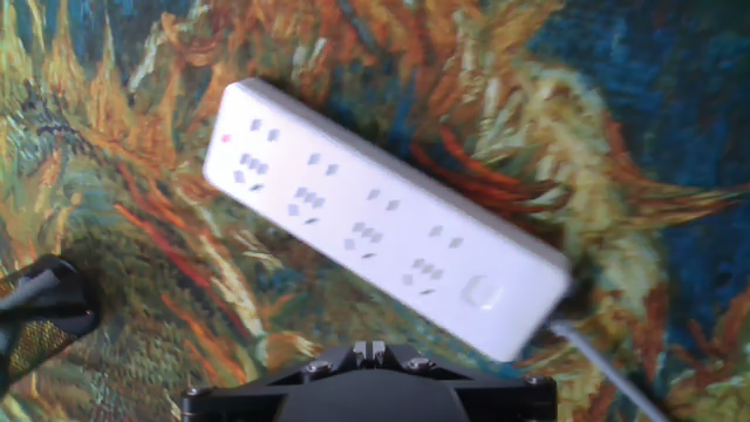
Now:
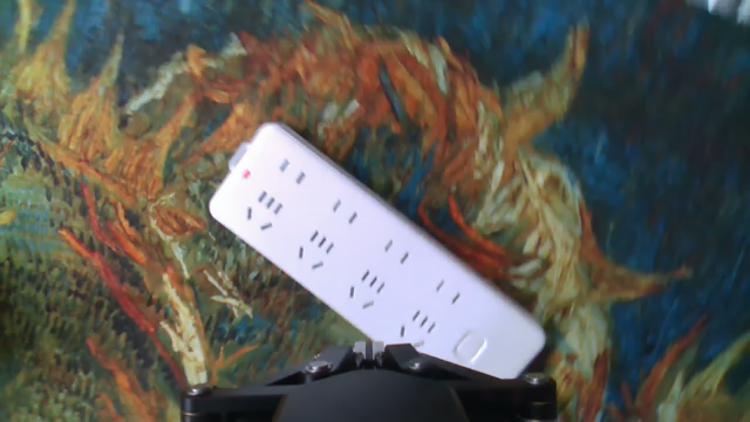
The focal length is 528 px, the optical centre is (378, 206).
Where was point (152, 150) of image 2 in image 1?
[159, 123]
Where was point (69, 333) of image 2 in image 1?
[148, 291]
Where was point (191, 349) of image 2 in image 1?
[242, 300]
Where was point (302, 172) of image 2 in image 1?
[274, 129]
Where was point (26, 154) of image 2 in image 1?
[72, 141]
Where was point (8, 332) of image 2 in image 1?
[107, 292]
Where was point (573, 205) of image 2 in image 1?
[593, 117]
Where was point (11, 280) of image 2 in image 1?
[96, 251]
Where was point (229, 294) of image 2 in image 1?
[257, 249]
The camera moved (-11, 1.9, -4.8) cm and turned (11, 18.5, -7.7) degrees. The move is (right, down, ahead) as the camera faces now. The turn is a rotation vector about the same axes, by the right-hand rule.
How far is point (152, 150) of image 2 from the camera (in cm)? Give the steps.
Same point in image 1: (159, 123)
Lens distortion: small
Corrected for the turn = (159, 123) rotated by (-11, -18.5, 7.7) degrees = (-64, 172)
Parallax in x = -64 − 152 = -216 px
Pixels from centre = -64 − 378 = -442 px
Depth = (focal length × move right − pixels from centre × move ahead) / parallax = (528 × (-11) − (-442) × (-4.8)) / (-216) = (-5808 − 2121.6) / (-216) = -7929.6 / (-216) = 36.7 cm
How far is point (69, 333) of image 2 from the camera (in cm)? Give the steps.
Same point in image 1: (148, 291)
Lens distortion: small
Corrected for the turn = (148, 291) rotated by (-11, -18.5, 7.7) degrees = (-141, 380)
Parallax in x = -141 − 69 = -210 px
Pixels from centre = -141 − 378 = -519 px
Depth = (focal length × move right − pixels from centre × move ahead) / parallax = (528 × (-11) − (-519) × (-4.8)) / (-210) = (-5808 − 2491.2) / (-210) = -8299.2 / (-210) = 39.5 cm
